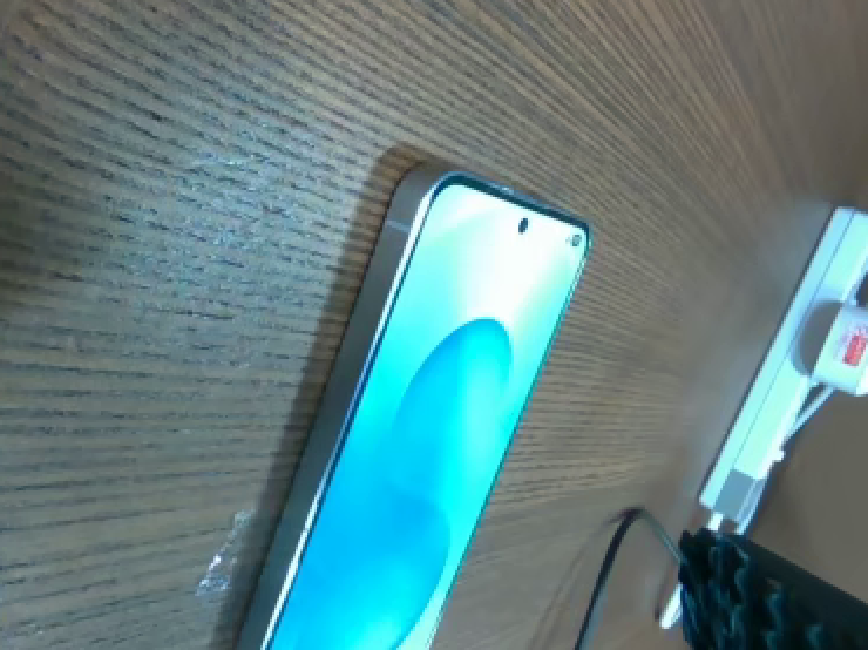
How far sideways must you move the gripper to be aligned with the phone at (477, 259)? 2.6 cm right.
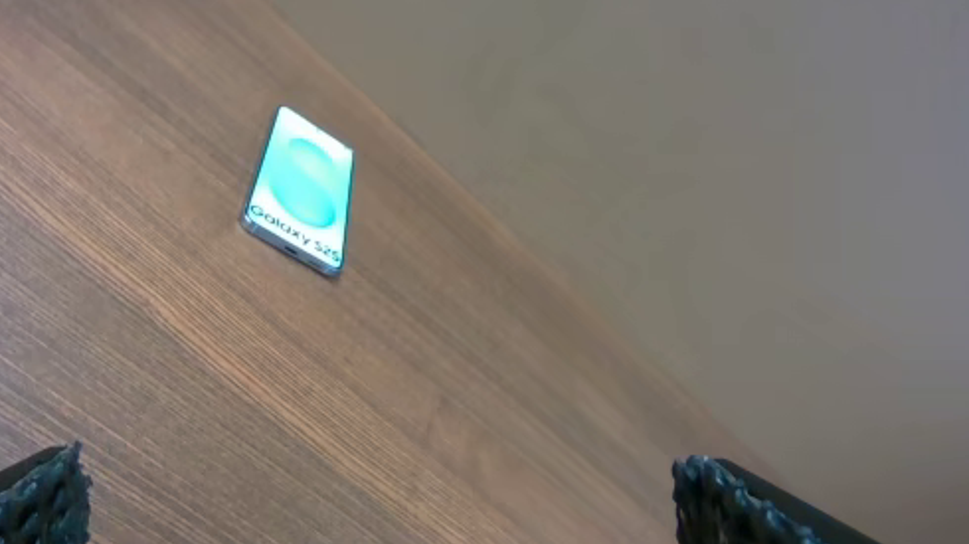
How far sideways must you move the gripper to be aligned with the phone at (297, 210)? 6.3 cm left.
